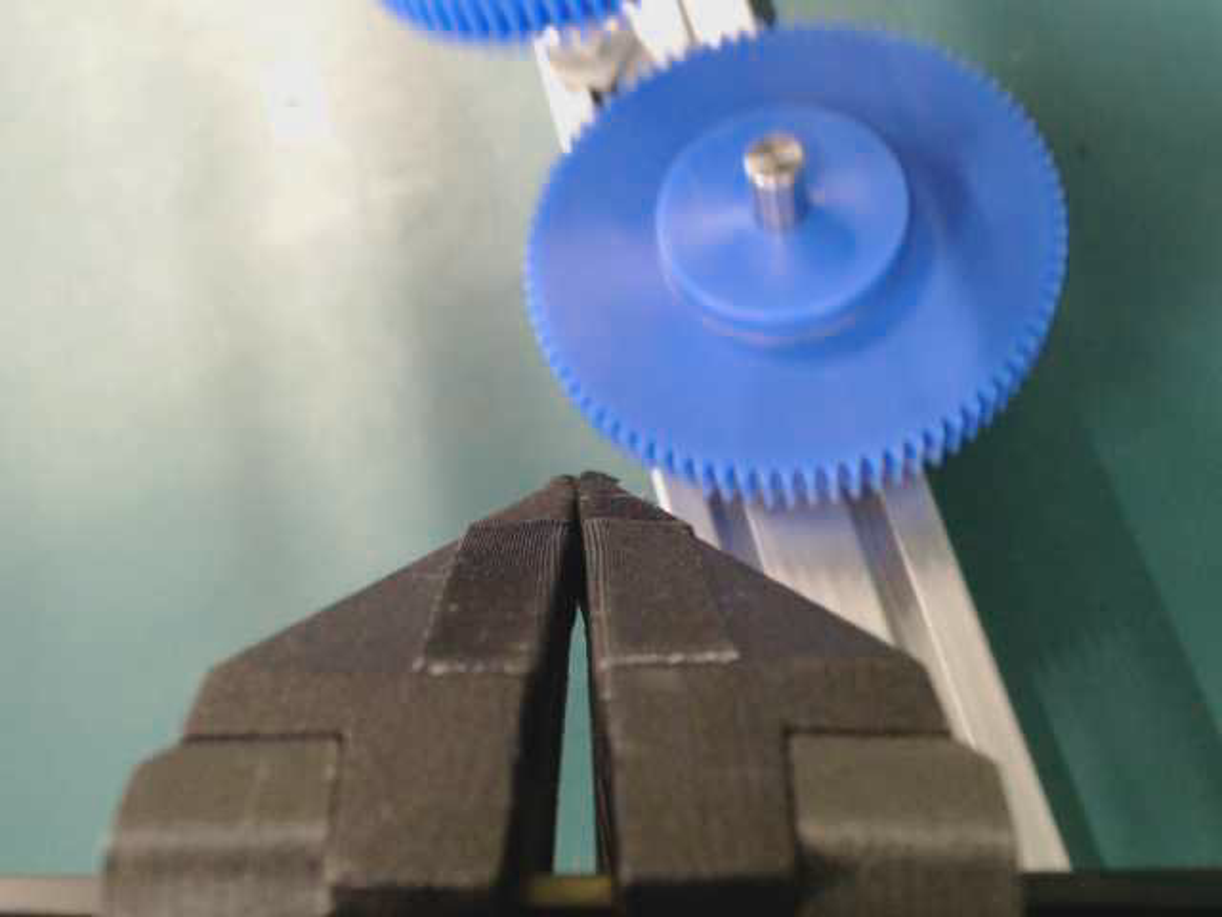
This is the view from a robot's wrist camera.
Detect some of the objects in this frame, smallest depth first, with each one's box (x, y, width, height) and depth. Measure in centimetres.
- silver metal shaft: [743, 132, 63, 99], 25.0 cm
- blue plastic gear: [525, 27, 542, 477], 26.3 cm
- aluminum rail: [535, 0, 534, 871], 27.3 cm

